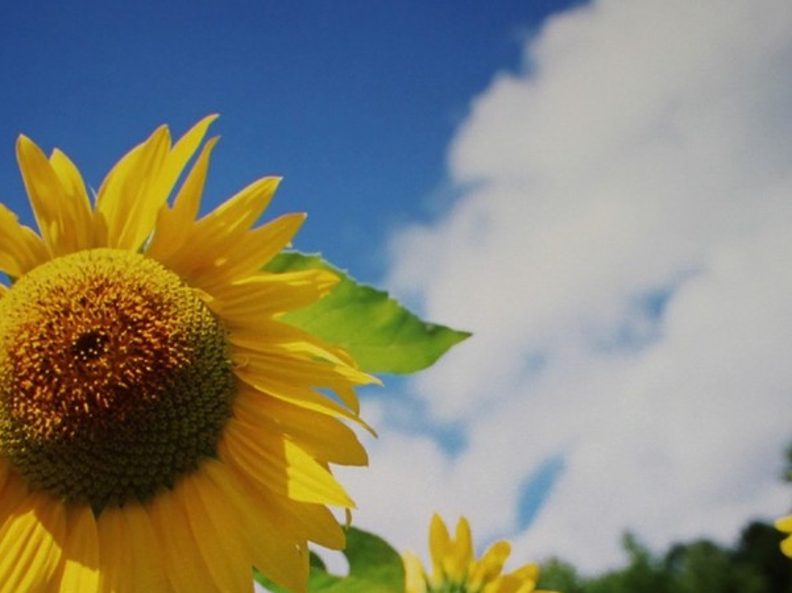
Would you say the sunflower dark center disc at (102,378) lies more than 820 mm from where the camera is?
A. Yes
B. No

B

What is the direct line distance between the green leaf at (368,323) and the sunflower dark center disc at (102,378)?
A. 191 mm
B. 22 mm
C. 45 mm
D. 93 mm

D

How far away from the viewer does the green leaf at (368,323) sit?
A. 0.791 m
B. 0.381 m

B

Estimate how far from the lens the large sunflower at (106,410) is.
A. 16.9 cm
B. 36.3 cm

B

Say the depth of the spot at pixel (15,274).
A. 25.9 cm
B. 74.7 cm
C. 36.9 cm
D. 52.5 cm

C

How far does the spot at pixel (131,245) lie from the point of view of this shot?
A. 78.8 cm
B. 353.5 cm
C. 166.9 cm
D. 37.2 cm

D

